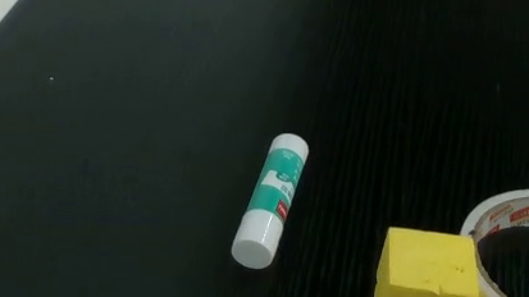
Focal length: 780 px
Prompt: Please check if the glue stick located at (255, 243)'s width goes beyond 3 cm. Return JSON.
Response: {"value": false}

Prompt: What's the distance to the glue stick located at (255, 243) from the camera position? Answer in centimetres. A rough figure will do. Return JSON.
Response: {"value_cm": 36}

